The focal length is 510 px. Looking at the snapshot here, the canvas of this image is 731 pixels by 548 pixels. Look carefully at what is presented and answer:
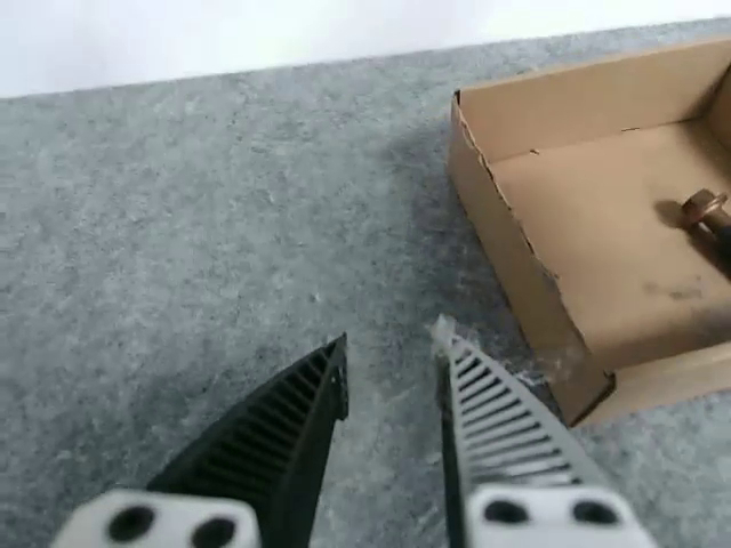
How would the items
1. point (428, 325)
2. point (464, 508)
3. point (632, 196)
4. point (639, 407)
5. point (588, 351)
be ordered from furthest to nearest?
point (632, 196), point (428, 325), point (639, 407), point (588, 351), point (464, 508)

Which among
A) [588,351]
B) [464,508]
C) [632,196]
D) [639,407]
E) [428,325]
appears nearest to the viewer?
[464,508]

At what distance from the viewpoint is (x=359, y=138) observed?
0.987ft

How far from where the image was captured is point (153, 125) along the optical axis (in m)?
0.31

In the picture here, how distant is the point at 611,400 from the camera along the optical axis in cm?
18.2

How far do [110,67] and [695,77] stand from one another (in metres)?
0.34

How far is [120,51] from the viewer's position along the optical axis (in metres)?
0.32

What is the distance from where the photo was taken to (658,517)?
0.612 feet

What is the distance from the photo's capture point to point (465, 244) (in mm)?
257

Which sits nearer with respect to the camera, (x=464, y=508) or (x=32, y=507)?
(x=464, y=508)

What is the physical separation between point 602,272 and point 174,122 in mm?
255

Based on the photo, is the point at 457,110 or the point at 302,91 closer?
the point at 457,110

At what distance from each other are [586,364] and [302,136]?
20.2cm

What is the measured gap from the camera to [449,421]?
101 mm

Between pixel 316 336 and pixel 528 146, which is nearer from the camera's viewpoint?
pixel 316 336

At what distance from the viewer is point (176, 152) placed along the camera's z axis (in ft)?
0.98

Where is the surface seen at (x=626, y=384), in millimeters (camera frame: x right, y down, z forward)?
(87, 37, 172)

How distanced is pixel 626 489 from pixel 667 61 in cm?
20.2

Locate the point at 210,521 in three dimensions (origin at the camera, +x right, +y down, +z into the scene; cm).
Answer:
(-2.2, 3.5, 7.2)

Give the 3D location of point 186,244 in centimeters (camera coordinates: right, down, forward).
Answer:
(-9.0, -1.5, 26.2)

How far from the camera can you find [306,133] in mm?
305

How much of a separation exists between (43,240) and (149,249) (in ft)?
0.19

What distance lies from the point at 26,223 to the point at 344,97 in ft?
0.63
